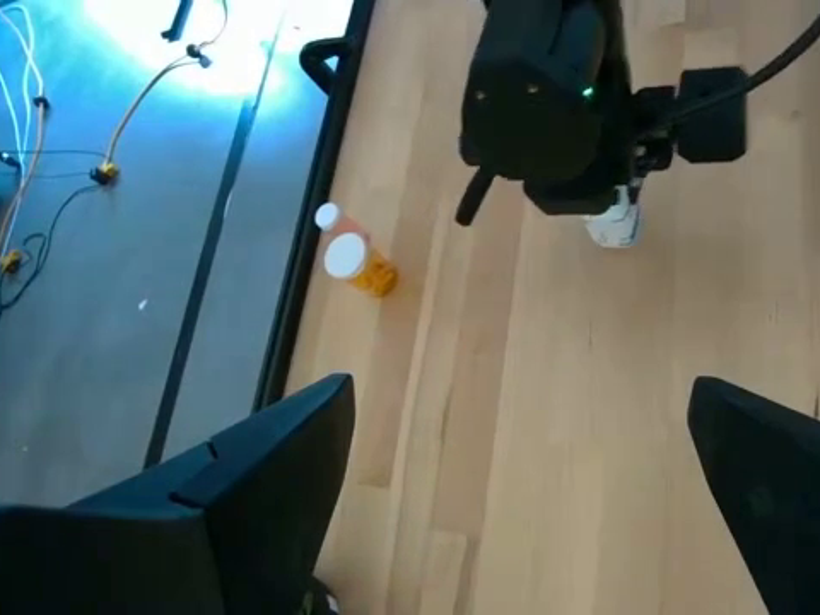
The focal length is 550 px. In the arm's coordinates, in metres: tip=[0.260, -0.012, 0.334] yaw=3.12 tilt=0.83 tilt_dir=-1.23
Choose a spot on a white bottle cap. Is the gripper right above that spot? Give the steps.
White bottle cap: pixel (347, 253)
Where the gripper would land: (656, 515)
Gap right in the image ≈ -0.242 m
Gap up in the image ≈ 0.231 m
Image right, in the arm's axes = (cos(yaw), sin(yaw)) = (cos(3.12), sin(3.12)) = (-1.000, 0.022)
Image up, in the arm's axes = (-sin(yaw), cos(yaw)) = (-0.022, -1.000)
Move = gap right × image right + gap up × image up = -0.242 × (-1.000, 0.022) + 0.231 × (-0.022, -1.000) = (0.237, -0.236) m
Goal = tip + move = (0.260, -0.012) + (0.237, -0.236) = (0.497, -0.248) m
Distance to move = √(0.237² + (-0.236)²) = 0.334 m
Lined up (within 0.02 m)? 0.334 ≥ 0.02, so no
